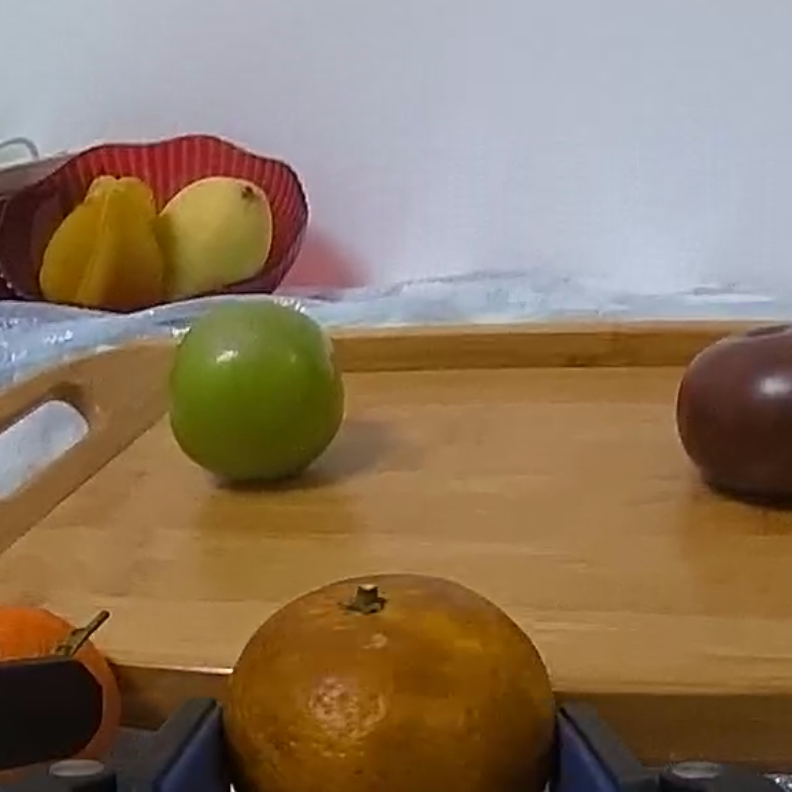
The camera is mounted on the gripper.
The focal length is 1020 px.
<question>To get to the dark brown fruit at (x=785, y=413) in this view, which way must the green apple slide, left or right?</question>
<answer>right</answer>
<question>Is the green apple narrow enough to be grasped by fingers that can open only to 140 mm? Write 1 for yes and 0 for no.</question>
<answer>1</answer>
